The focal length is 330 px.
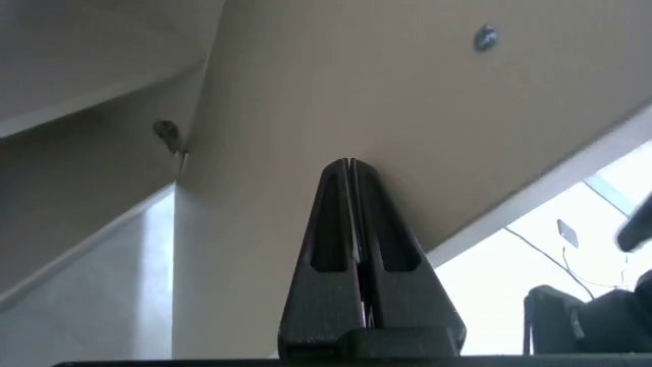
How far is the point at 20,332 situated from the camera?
0.49 meters

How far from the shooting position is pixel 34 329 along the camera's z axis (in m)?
0.49

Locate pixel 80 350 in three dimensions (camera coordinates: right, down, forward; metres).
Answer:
(-0.372, 0.249, 0.509)

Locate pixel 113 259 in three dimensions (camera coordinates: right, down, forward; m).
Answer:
(-0.380, 0.130, 0.601)

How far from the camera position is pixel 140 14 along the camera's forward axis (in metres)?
0.42

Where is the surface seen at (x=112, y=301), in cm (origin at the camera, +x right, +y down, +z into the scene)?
(-35.9, 19.3, 56.5)

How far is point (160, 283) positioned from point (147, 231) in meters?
0.11

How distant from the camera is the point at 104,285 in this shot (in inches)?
22.47

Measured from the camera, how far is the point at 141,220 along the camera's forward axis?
2.185 feet

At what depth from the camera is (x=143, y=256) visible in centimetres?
62.8

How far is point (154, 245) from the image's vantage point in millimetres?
650

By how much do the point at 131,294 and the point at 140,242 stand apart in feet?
0.33

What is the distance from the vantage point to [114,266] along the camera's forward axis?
595mm

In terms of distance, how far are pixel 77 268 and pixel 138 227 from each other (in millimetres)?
119

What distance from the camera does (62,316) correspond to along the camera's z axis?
520 millimetres
